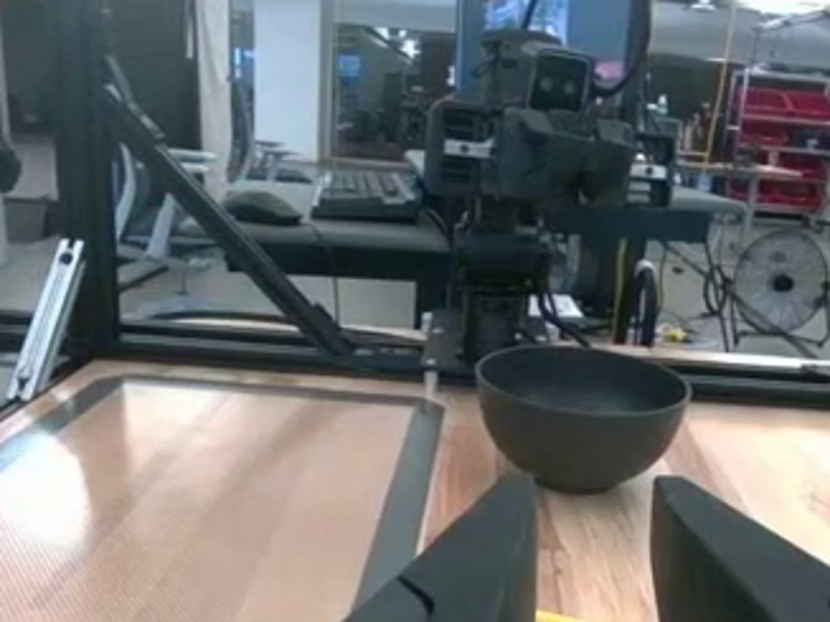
**Question:** Tell me whether the jaws would still fall short of the black bowl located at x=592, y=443 once pushed 80 centimeters along their axis. (Y/N)
**Answer:** N

